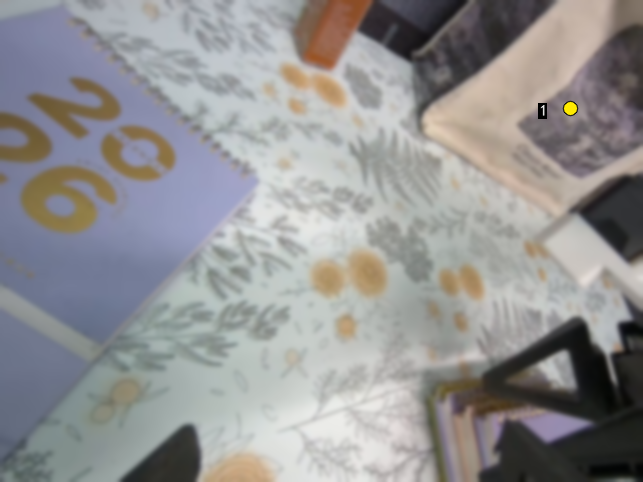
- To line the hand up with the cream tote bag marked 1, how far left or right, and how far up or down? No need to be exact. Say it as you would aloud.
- Right by twenty-seven centimetres, up by seven centimetres
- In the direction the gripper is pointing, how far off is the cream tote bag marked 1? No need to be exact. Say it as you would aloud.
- Thirty-five centimetres
